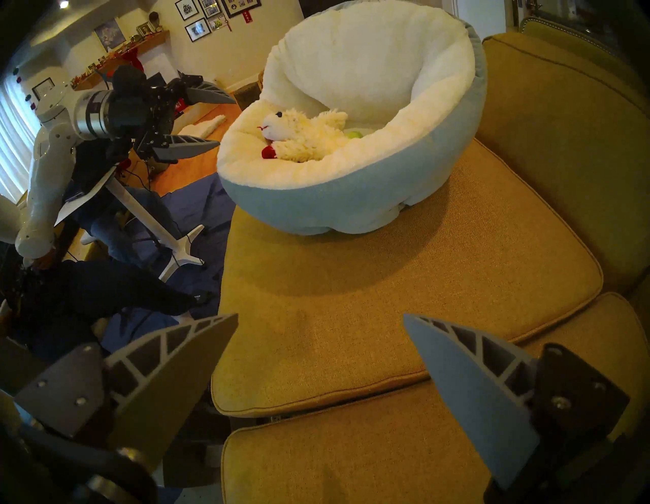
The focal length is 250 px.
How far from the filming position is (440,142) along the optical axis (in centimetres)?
27.2

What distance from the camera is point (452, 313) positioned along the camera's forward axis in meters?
0.34

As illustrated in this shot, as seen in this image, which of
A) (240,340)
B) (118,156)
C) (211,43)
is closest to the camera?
(118,156)

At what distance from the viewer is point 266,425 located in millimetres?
348

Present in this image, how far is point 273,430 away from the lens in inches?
13.04

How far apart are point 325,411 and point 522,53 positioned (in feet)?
2.70

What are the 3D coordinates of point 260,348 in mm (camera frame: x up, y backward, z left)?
(-162, -395, 98)

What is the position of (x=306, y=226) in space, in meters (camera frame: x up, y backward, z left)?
(0.038, -0.412, 0.024)

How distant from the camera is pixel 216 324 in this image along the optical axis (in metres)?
0.10

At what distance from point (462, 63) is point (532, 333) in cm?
37.6

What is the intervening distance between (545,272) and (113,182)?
1714 mm

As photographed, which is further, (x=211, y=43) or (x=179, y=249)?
(x=211, y=43)

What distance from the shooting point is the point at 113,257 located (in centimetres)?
139.5

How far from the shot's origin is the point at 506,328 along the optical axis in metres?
0.31

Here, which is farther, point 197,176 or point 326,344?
point 197,176

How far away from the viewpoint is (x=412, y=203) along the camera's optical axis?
0.41 m

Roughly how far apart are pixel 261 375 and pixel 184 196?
7.480ft

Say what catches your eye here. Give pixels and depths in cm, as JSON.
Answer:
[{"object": "white lamb toy", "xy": [306, 135], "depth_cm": 35.5}]
